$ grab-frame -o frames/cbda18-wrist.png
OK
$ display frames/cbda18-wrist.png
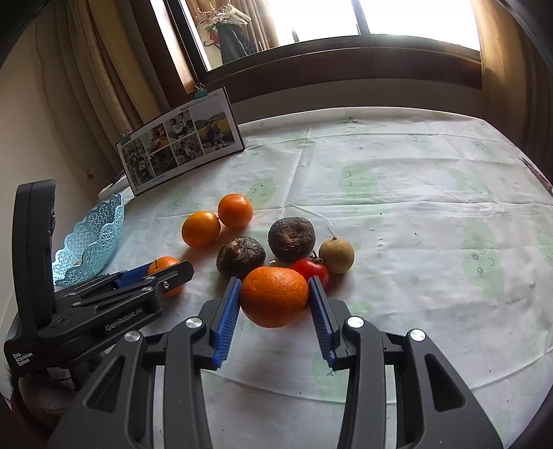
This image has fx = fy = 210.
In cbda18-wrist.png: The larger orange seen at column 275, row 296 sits 10.1 cm from the camera.
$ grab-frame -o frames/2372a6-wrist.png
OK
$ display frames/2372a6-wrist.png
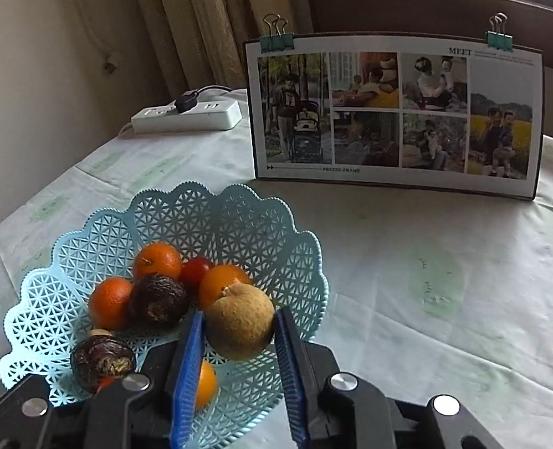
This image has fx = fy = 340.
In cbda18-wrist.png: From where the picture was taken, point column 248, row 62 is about 65.2 cm away.
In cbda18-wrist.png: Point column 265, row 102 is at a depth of 66.1 cm.
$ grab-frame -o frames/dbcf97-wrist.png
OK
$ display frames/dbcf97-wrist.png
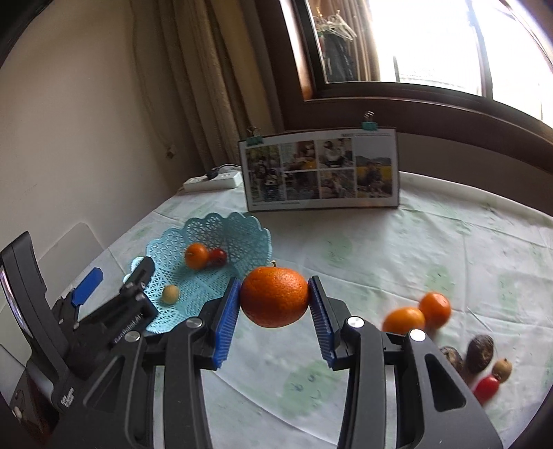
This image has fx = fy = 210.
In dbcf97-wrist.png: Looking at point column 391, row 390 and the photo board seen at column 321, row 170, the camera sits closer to point column 391, row 390.
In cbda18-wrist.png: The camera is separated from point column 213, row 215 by 21.3 cm.
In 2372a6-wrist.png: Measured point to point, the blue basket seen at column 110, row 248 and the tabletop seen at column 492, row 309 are 29.6 cm apart.
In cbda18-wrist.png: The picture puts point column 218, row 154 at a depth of 40.1 cm.
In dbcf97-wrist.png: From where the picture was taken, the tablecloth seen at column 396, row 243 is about 27.3 cm away.
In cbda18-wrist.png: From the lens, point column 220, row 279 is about 18.2 cm away.
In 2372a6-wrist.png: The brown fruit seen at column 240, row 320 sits 11.0 cm from the camera.
